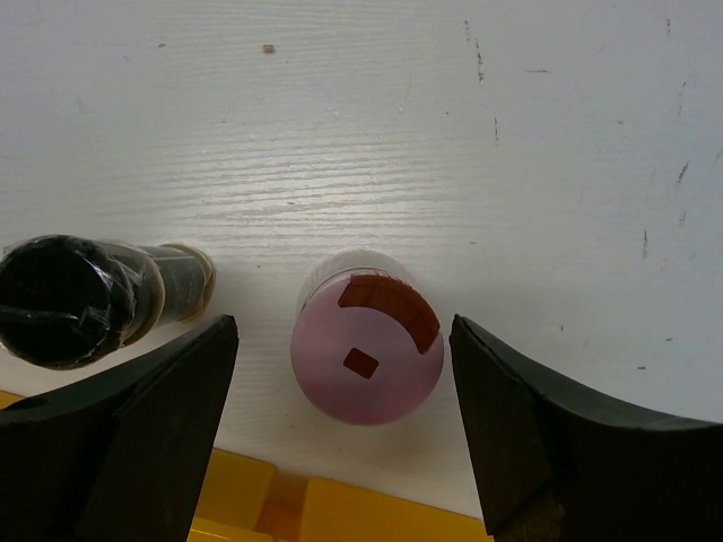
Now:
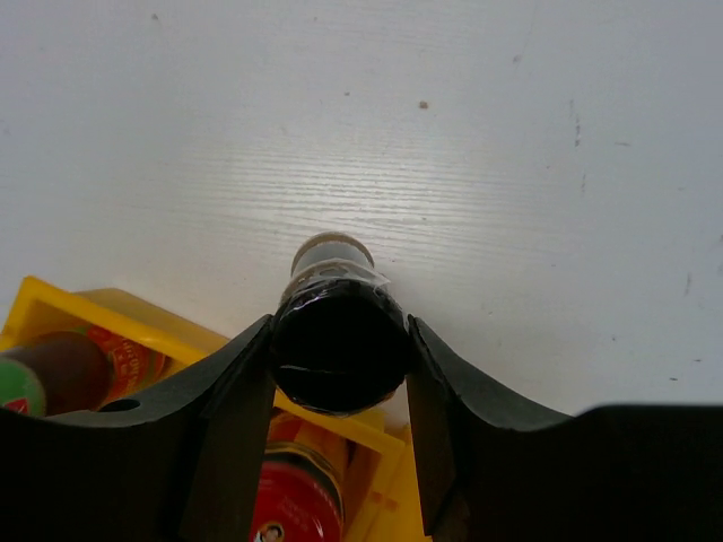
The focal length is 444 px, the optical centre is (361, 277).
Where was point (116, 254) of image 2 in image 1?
out of view
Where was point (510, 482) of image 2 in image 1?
on the gripper
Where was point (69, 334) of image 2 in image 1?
out of view
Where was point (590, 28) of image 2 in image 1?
out of view
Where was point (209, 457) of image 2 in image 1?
on the gripper
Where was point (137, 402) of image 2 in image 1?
on the gripper
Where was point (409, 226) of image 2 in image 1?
[273, 216]
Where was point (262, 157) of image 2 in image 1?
[56, 148]
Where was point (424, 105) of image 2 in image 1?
[269, 49]
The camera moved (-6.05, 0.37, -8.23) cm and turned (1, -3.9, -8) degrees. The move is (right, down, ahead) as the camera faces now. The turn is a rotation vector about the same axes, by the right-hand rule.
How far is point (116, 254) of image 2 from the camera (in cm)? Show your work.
In image 1: out of view, so can't triangulate
Estimated depth ≈ 33.0 cm
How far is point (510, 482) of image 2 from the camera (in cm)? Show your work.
In image 1: it moves with the camera, so can't triangulate
Estimated depth ≈ 5.4 cm
